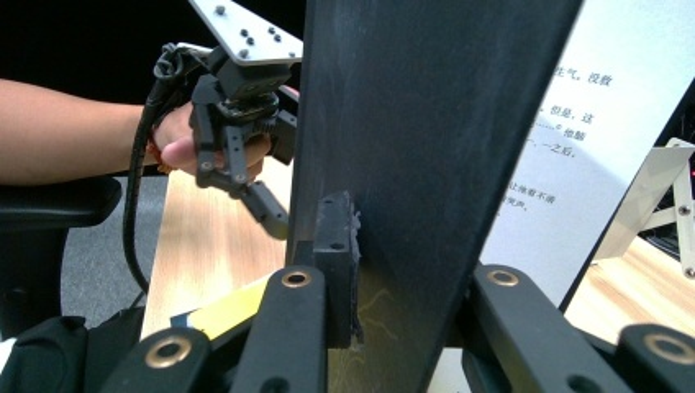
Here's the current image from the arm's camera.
### The spot at x=646, y=346 and the spot at x=41, y=189: which is further from the camera?
The spot at x=41, y=189.

### Give me the range from the camera to the spot at x=69, y=334.
12.9 inches.

### Range to the spot at x=17, y=230?
14.0 inches.

### Q: distance between the spot at x=69, y=334 and the spot at x=17, y=230?
4.9 inches.

### Quick one: depth of the spot at x=277, y=69?
9.4 inches.

### Is the spot at x=281, y=292 nearer to the camera than the spot at x=172, y=295, or the other way round?
The spot at x=281, y=292.

### So how far is the spot at x=172, y=295 from the spot at x=281, y=292?
11.4 inches.

